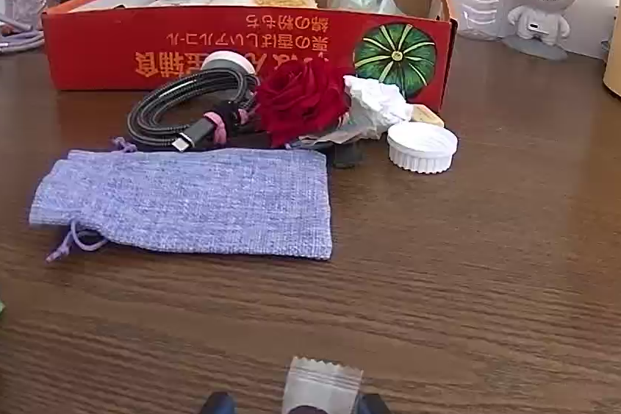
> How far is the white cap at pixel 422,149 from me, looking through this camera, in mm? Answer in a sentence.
The white cap at pixel 422,149 has a depth from the camera of 296 mm.
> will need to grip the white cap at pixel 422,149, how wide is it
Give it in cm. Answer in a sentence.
The white cap at pixel 422,149 has a width of 4 cm.
